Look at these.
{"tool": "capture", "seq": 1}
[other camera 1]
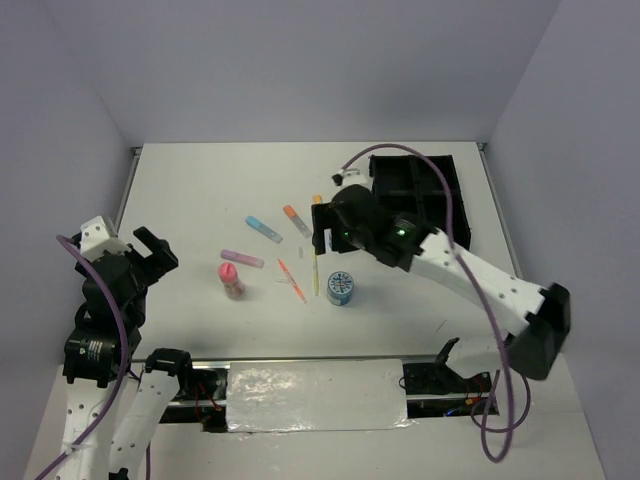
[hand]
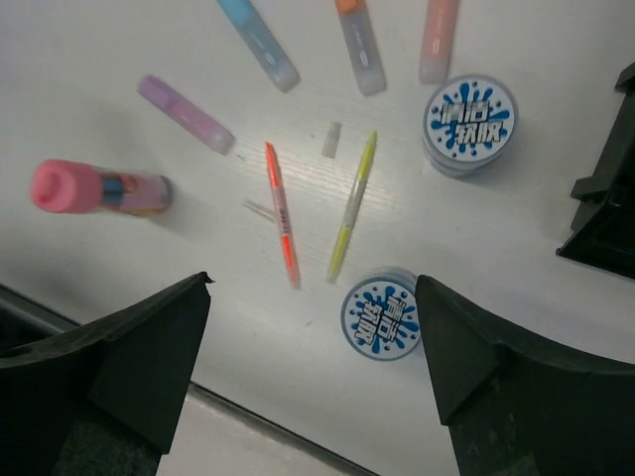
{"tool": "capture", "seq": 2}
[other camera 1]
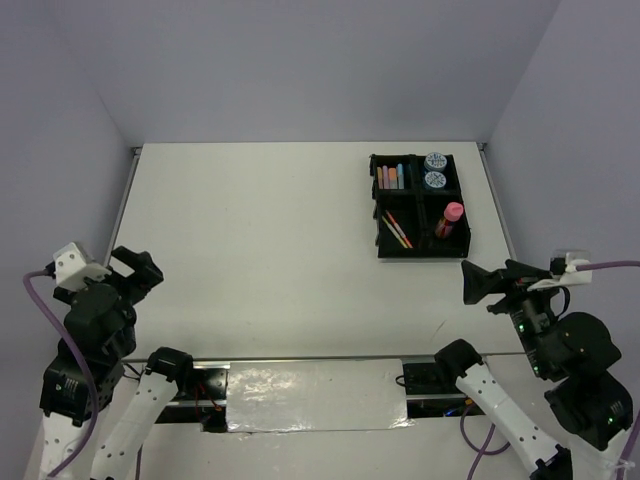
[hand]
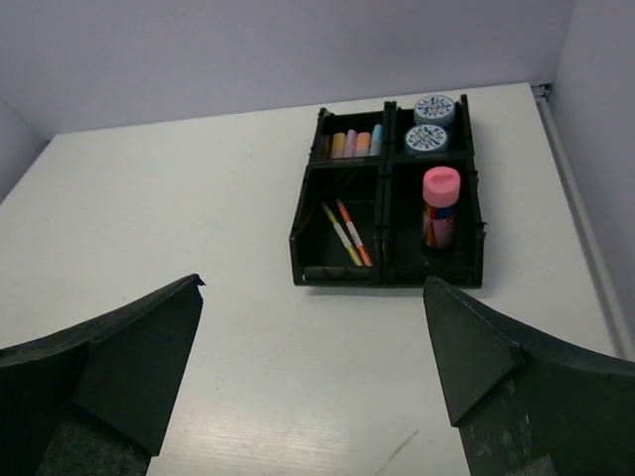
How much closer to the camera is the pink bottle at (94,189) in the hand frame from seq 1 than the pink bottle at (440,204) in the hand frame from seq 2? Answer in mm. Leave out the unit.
156
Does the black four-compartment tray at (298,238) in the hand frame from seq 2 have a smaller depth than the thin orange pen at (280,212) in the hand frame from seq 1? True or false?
false
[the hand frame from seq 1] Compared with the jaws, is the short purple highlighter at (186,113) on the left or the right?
left
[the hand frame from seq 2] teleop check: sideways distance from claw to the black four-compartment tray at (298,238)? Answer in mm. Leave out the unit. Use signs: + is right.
-34
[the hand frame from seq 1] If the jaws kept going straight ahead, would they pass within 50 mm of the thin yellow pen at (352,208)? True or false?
false
